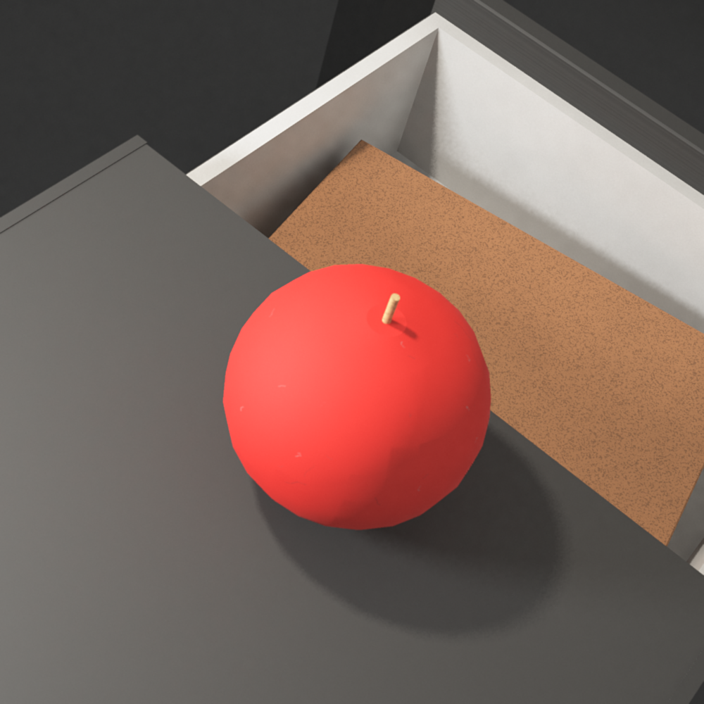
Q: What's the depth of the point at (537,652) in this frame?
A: about 0.379m
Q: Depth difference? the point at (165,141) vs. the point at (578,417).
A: about 1.586m
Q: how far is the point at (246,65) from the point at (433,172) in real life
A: about 1.685m
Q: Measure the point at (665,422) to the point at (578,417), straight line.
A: about 0.039m
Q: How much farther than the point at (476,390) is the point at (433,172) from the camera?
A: about 0.299m
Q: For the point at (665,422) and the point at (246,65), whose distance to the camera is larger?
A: the point at (246,65)
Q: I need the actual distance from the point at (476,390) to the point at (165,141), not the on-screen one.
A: about 1.821m
